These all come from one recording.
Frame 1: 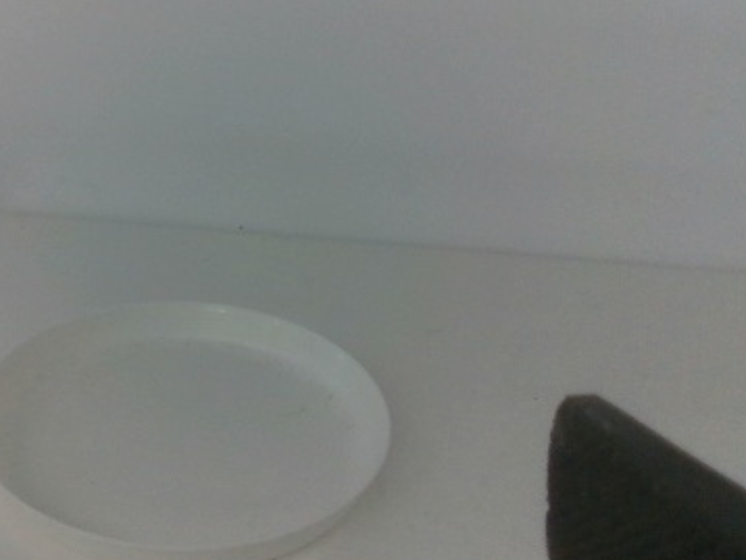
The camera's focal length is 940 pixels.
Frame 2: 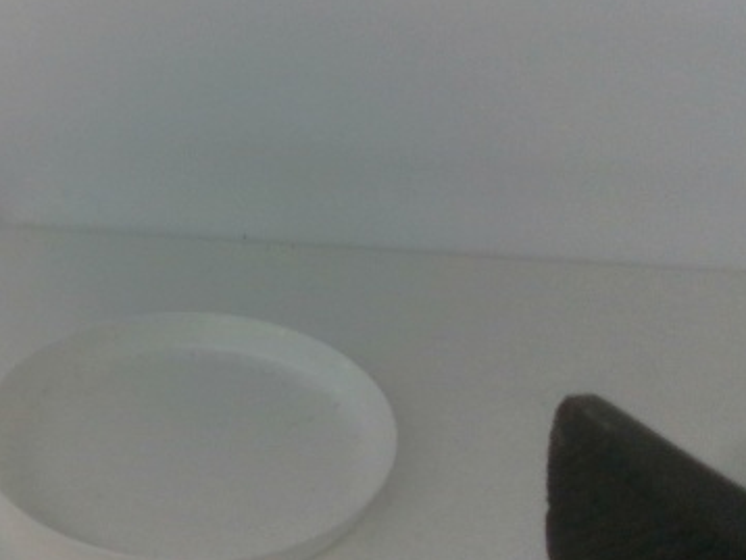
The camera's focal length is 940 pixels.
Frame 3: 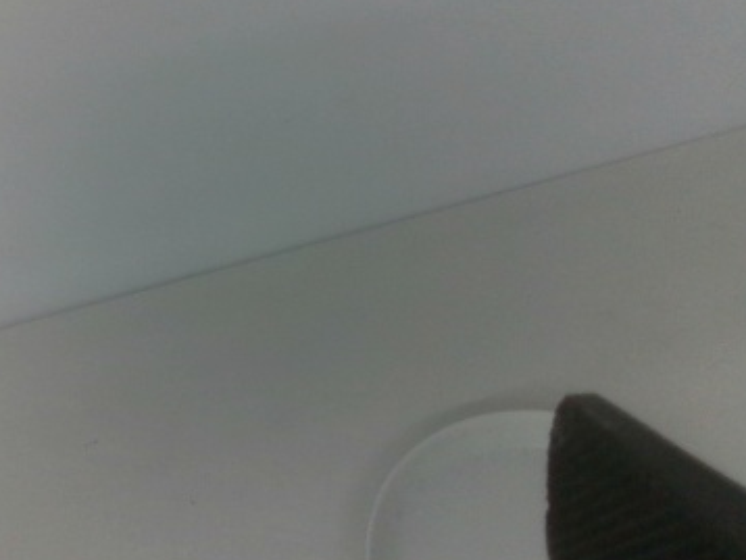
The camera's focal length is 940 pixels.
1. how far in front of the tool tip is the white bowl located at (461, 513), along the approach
~0.308 m.
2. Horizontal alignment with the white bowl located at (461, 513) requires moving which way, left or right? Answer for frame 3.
Right.
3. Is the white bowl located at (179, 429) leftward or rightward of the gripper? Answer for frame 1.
Left.
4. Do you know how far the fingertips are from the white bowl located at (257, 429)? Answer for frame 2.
~0.329 m.
